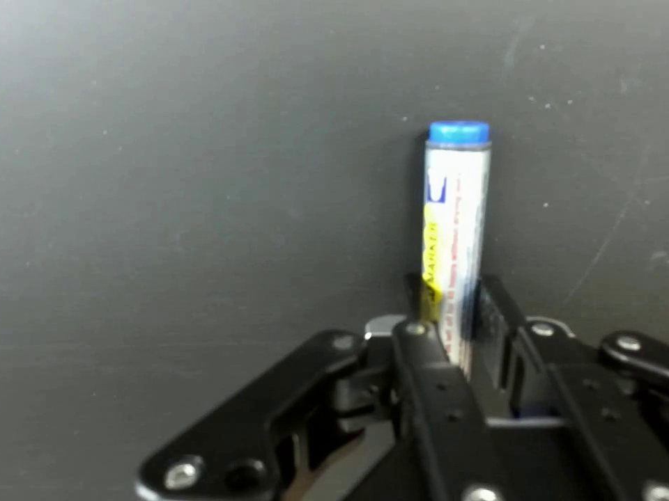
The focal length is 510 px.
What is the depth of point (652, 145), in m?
0.169
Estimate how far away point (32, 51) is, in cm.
15.1
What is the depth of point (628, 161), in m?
0.170
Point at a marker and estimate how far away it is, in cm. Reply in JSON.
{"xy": [457, 216], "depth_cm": 15.3}
